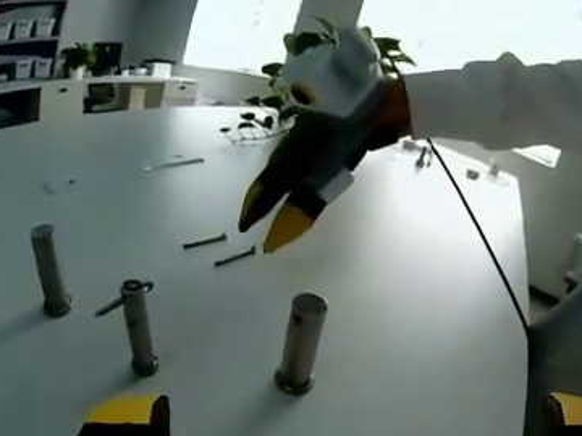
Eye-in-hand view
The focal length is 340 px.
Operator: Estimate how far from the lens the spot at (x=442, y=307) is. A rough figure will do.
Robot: Estimated at 0.31 meters.
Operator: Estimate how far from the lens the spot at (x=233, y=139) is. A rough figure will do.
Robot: Estimated at 0.81 meters.
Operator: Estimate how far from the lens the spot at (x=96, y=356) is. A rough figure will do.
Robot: Estimated at 0.19 meters.
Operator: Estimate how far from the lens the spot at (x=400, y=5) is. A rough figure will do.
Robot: Estimated at 2.23 meters.
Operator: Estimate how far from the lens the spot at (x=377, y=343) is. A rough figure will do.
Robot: Estimated at 0.25 meters.
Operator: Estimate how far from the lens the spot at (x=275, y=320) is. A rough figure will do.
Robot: Estimated at 0.26 meters.
